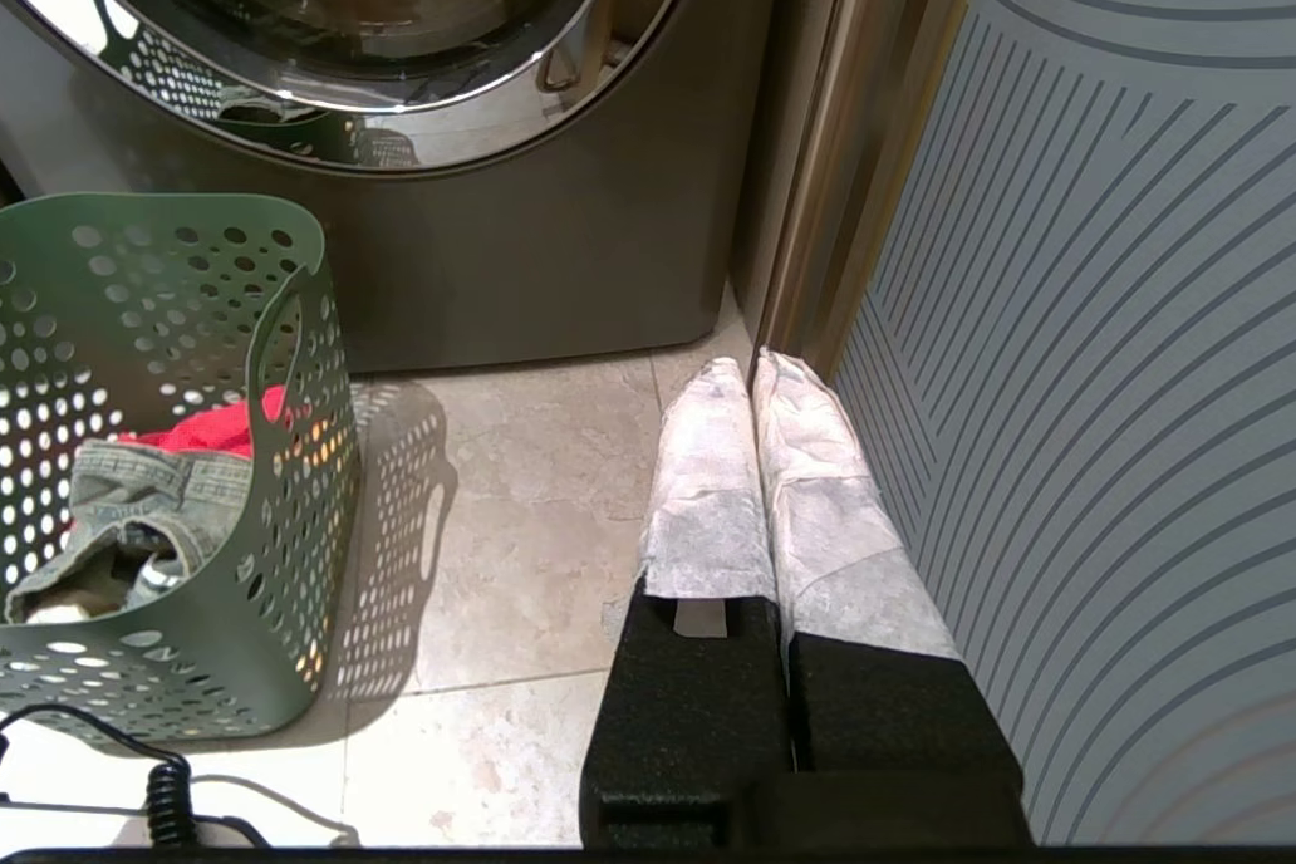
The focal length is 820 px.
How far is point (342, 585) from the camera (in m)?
0.792
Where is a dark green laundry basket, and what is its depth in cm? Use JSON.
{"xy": [112, 313], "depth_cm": 72.7}
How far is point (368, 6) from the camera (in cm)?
63.4
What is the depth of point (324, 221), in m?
0.770
